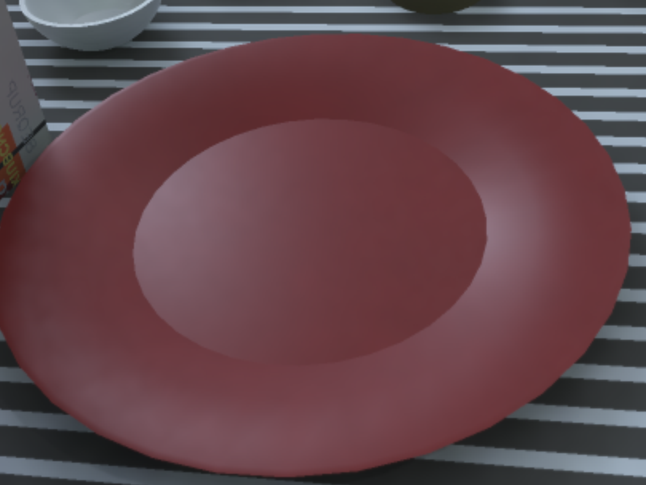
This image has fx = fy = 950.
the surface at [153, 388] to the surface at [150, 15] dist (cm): 26
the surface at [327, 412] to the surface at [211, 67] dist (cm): 22
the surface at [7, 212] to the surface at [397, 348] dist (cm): 18
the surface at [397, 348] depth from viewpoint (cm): 36
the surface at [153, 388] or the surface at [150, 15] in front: surface at [153, 388]
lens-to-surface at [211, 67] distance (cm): 49
